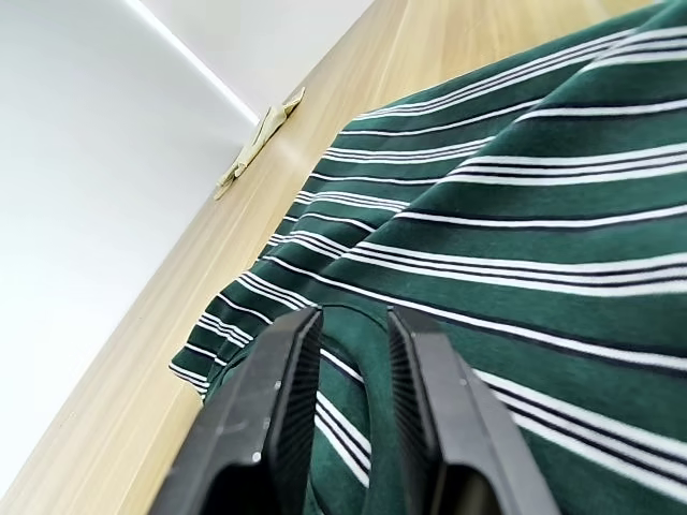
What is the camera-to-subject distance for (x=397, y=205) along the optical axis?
178mm

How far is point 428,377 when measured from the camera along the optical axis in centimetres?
6.3

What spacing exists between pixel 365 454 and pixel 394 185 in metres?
0.141

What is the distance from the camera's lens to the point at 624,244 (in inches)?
3.40

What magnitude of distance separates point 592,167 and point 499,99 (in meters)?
0.079

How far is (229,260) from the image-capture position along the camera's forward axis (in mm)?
379

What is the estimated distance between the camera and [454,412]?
0.057 metres

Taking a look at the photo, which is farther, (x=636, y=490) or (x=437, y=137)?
(x=437, y=137)

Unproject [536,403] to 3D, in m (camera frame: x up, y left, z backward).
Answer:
(-0.032, -0.047, -0.083)

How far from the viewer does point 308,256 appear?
199 mm

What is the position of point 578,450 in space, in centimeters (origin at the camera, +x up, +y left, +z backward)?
(-3.8, -5.0, -7.2)

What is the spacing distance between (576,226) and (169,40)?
1108 mm

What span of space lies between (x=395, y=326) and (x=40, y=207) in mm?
749

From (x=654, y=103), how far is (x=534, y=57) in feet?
0.252

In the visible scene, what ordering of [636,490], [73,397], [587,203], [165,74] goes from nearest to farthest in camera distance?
[636,490] → [587,203] → [73,397] → [165,74]

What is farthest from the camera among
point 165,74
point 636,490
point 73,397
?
point 165,74

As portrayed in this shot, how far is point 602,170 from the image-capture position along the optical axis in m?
0.100

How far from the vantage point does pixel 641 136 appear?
0.095 meters

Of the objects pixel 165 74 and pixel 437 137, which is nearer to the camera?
pixel 437 137

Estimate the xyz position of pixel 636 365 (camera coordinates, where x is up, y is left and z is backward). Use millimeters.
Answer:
(-20, -63, -72)

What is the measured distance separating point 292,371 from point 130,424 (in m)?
0.314

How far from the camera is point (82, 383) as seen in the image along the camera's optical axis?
0.525 meters

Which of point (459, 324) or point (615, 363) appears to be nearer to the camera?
point (615, 363)
